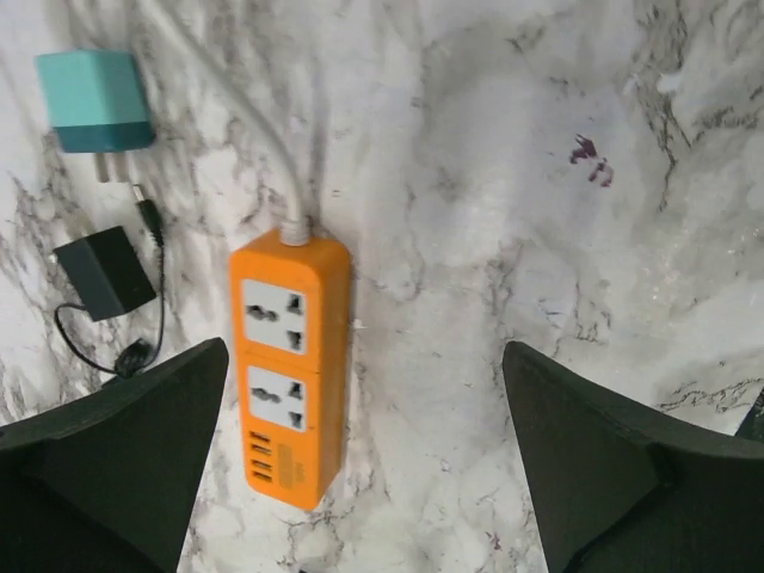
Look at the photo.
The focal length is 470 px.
Prompt: Pulling the black adapter to centre it in the picture: is the leading edge its left or right side?
Response: right

Prompt: To swap the places of the orange power strip and the teal plug, which way in the image must the orange power strip move, left or right?
Response: left

Prompt: Is the left half of the image free of the teal plug?
Response: no

Prompt: Which has less clearance from the photo's top edge, the teal plug or the orange power strip?
Response: the teal plug

Prompt: Would the left-right distance between the black adapter and the orange power strip start shrinking if the black adapter rolled toward the left of the picture?
Response: no

